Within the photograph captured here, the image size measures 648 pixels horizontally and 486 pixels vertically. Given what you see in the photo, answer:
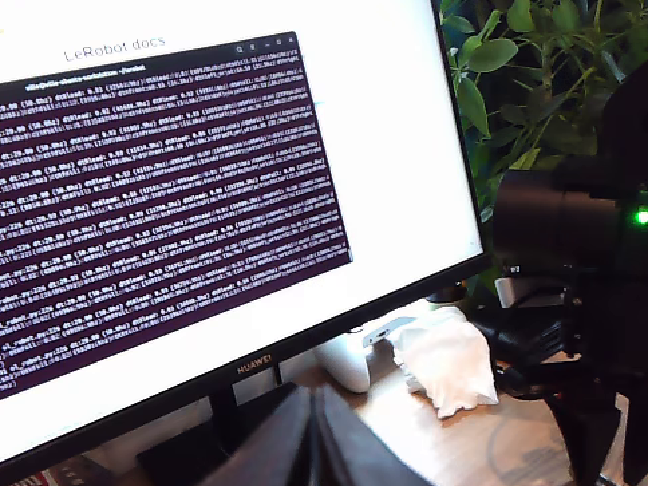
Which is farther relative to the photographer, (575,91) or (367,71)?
(575,91)

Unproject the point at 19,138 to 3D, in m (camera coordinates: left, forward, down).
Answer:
(0.205, 0.406, -0.070)

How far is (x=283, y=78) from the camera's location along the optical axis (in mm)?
504

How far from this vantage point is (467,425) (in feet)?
1.838

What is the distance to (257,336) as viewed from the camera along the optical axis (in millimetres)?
495

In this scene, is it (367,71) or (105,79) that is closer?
(105,79)

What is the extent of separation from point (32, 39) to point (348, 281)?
1.006 ft

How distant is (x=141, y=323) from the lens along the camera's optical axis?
446mm

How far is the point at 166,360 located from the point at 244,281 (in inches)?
3.44

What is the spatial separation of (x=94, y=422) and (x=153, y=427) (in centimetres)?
19.0

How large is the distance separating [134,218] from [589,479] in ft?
1.223

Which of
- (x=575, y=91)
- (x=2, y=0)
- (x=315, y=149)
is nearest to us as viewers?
(x=2, y=0)

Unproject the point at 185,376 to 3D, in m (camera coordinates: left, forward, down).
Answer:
(0.108, 0.464, 0.105)

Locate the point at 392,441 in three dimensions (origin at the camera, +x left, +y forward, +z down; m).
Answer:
(-0.064, 0.555, 0.184)

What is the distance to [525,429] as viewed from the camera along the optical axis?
0.538 m

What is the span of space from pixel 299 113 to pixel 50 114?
0.637 ft

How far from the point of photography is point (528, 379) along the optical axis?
15.59 inches

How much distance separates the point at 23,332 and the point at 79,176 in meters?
0.115

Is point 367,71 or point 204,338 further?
point 367,71

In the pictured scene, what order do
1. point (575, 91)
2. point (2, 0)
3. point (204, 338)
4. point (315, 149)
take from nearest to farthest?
point (2, 0) < point (204, 338) < point (315, 149) < point (575, 91)

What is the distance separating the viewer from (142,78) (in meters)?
0.447

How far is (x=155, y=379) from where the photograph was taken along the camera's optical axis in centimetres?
45.2

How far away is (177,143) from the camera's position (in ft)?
1.506
